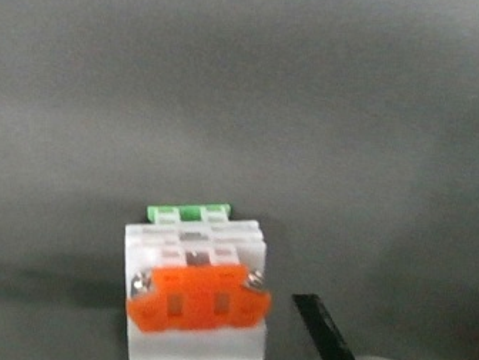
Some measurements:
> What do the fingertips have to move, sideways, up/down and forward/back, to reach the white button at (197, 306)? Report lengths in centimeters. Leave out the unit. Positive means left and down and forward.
-1.7, -1.9, -2.5
